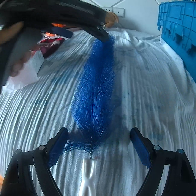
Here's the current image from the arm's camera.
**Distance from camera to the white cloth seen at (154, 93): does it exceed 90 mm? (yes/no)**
Yes.

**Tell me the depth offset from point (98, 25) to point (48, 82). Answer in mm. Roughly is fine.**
90 mm.

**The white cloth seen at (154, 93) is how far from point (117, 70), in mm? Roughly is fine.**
89 mm.

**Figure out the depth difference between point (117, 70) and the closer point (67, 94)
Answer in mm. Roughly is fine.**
37 mm.

